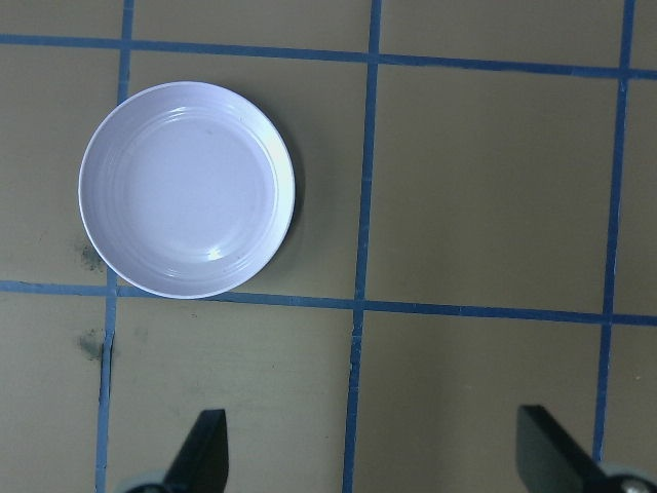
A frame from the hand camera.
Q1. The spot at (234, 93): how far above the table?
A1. Its height is 2.4 centimetres.

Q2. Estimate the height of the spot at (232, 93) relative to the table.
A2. It's 2.4 centimetres up.

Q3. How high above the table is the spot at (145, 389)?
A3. It's 0.0 centimetres up.

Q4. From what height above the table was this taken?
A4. It's 45.7 centimetres up.

